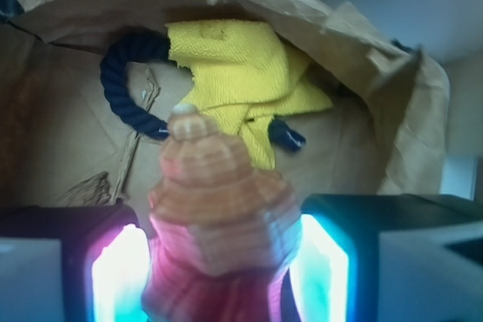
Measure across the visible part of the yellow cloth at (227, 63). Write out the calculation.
Real span ≈ 8.9 cm
Edge pixels: (181, 22), (285, 115)
Span in the image = sqrt((285 - 181)^2 + (115 - 22)^2) = 140 px
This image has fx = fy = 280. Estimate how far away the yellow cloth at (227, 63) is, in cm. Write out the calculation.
Depth = focal length * real span / span in the image = 280 * 8.9 / 140 = 17.8 cm
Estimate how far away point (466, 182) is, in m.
0.189
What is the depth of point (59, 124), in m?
0.217
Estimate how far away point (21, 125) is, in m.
0.212
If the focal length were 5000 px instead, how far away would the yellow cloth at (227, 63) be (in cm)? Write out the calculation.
Depth = focal length * real span / span in the image = 5000 * 8.9 / 140 = 317.9 cm
